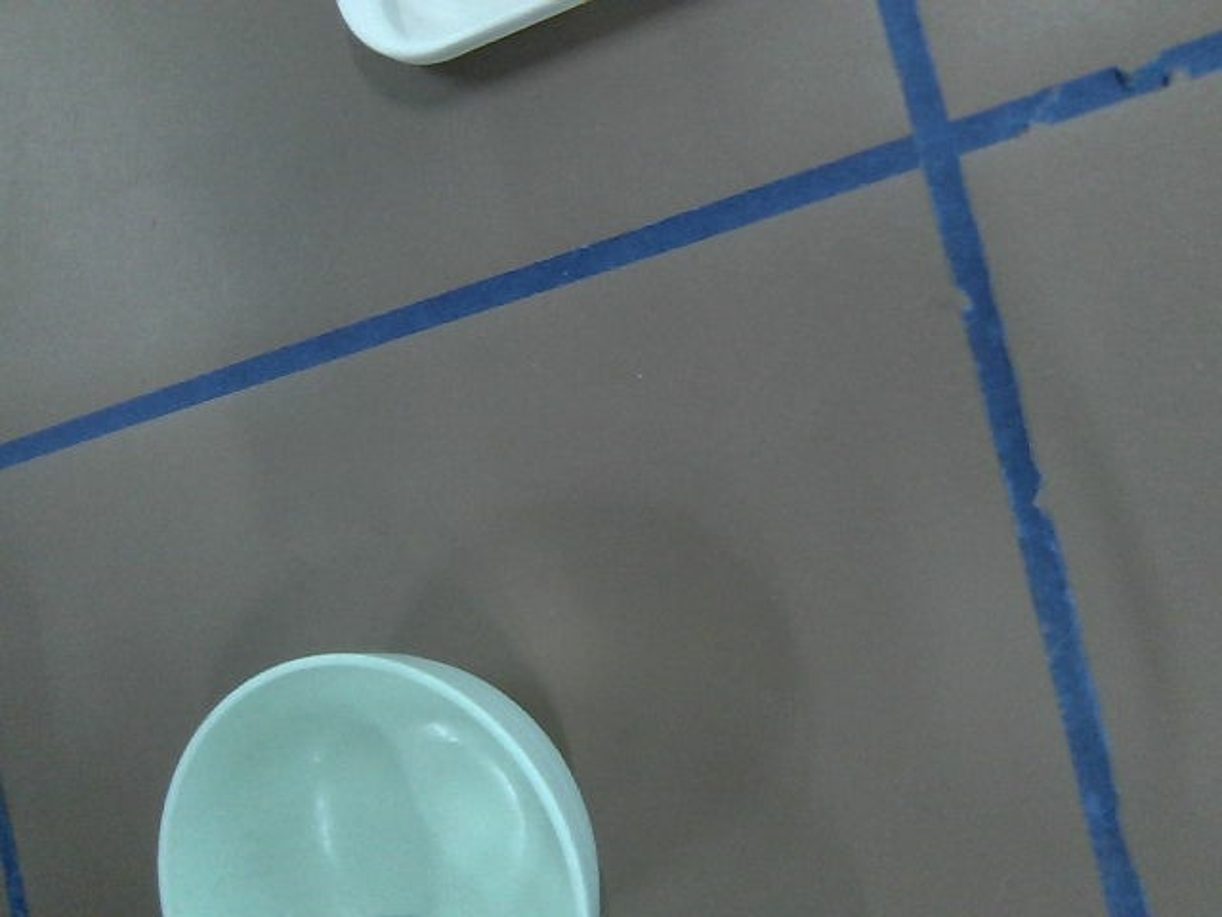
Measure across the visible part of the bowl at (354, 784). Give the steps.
True size: about 12.0 cm
Edges: (170, 785), (575, 785)
Size in the image = 575 - 170 = 405 px
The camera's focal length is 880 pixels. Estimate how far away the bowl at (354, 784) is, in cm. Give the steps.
Distance = focal length * true size / size in the image = 880 * 12.0 / 405 = 26.1 cm
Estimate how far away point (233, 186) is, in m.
0.319
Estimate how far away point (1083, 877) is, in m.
0.238
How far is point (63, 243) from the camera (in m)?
0.342
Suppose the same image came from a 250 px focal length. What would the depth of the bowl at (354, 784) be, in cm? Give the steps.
Distance = focal length * true size / size in the image = 250 * 12.0 / 405 = 7.4 cm
